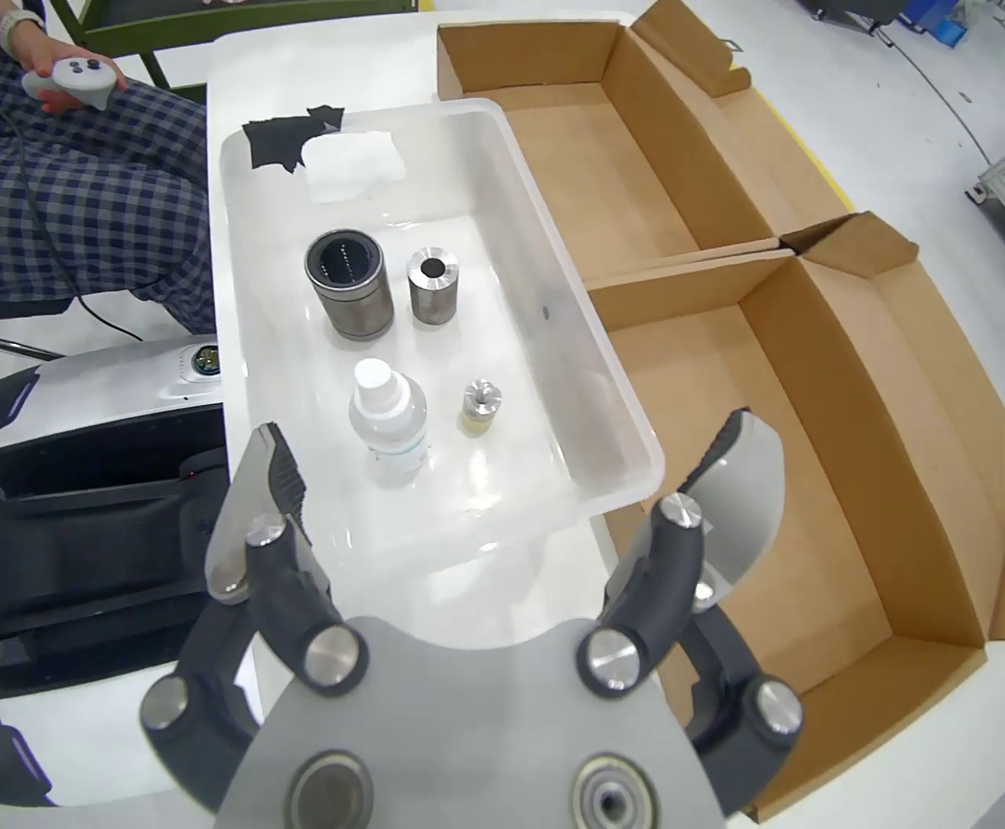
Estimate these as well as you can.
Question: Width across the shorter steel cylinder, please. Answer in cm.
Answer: 3.5 cm.

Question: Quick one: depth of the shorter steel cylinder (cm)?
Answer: 27.4 cm.

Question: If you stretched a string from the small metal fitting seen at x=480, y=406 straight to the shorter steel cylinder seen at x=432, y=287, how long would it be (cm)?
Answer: 9.5 cm.

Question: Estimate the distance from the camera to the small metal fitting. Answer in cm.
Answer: 25.2 cm.

